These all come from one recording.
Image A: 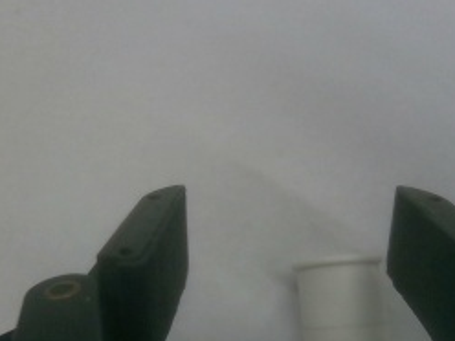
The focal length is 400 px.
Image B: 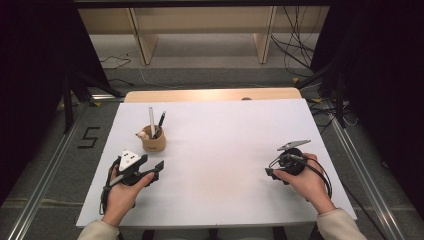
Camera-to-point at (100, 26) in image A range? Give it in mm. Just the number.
174
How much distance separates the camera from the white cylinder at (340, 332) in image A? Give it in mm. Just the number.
100
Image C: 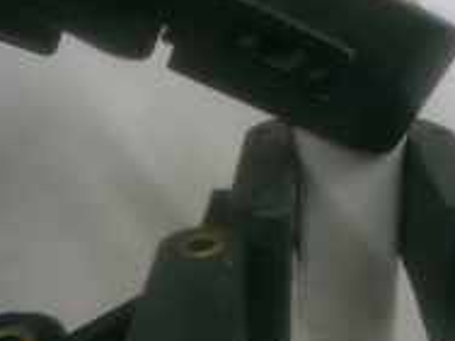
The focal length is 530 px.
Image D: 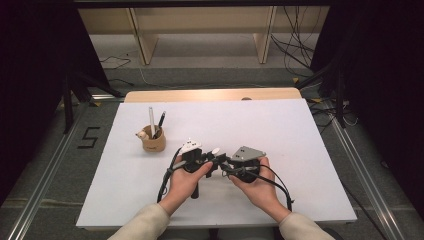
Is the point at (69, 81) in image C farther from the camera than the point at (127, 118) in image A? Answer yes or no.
Yes
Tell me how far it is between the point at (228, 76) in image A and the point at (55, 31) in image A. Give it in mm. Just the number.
78
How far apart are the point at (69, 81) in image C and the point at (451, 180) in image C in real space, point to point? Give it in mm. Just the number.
172
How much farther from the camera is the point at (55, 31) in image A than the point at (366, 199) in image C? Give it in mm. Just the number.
91
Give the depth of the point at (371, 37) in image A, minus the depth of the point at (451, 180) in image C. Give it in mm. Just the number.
81
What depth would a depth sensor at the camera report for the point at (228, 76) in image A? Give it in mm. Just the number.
158
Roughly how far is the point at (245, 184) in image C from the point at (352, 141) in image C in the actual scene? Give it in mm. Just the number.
17
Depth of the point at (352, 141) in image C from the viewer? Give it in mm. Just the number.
75
